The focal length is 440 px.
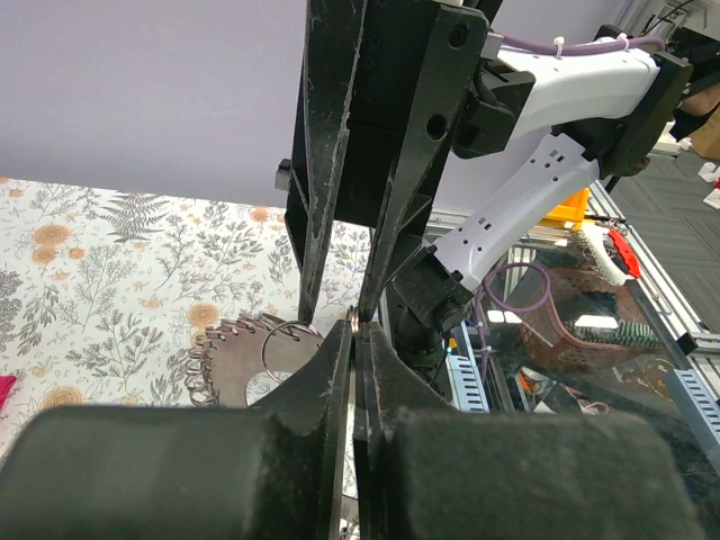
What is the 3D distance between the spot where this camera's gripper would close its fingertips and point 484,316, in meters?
0.57

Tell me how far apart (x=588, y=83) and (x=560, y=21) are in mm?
356

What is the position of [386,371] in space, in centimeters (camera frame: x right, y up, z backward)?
(0.5, -2.1, -9.7)

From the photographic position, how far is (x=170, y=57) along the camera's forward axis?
62.7 cm

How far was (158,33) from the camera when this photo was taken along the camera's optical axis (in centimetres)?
60.3

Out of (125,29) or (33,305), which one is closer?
(33,305)

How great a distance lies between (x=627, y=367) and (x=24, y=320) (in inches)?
33.02

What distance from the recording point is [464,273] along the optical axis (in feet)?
1.64

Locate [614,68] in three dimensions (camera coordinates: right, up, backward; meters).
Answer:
(0.212, 0.175, -0.364)

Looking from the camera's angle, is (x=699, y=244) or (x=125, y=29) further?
(x=699, y=244)

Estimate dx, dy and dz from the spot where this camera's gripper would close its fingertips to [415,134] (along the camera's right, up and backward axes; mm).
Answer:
(24, 72, -15)

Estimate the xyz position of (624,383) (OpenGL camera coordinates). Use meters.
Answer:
(0.392, -0.161, -0.648)

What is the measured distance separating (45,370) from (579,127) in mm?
644

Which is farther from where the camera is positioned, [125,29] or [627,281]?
[627,281]

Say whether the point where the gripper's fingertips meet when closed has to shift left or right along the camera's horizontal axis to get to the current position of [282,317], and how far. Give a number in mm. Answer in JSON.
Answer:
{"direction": "left", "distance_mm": 107}

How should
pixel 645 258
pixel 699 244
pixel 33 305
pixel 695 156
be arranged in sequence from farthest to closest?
pixel 695 156 > pixel 699 244 > pixel 645 258 > pixel 33 305

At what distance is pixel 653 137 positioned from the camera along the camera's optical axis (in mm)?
433

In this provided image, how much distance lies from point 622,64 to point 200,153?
62.0cm

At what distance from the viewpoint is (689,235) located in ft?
8.73

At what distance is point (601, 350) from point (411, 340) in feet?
1.08

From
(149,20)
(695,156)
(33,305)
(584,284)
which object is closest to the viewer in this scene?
(33,305)

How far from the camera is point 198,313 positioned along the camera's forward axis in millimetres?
583

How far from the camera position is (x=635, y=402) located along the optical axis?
2.058ft

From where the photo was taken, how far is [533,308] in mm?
712

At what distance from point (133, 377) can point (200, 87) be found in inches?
17.10

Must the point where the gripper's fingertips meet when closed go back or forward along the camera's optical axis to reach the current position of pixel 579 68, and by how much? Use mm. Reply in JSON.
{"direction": "forward", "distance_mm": 193}

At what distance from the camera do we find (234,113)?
69.3 centimetres
